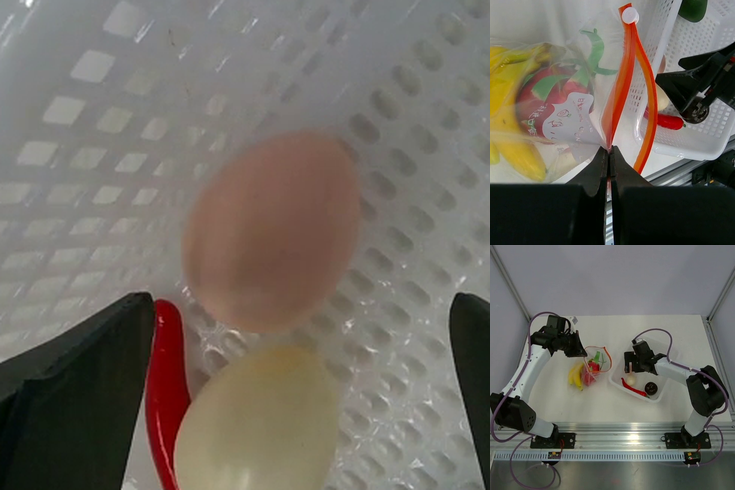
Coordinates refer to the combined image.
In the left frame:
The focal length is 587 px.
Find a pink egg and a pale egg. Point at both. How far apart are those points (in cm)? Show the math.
Pink egg: at (271, 230), depth ≈ 15.5 cm
Pale egg: at (256, 438), depth ≈ 16.7 cm
Offset across the image ≈ 5.9 cm
Depth offset = 16.7 - 15.5 = 1.2 cm
Straight-line distance = sqrt(offset across the image^2 + depth offset^2) = sqrt(5.9^2 + 1.2^2) = 6.0 cm
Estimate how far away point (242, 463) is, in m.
0.166
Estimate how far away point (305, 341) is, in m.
0.200
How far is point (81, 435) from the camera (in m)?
0.103
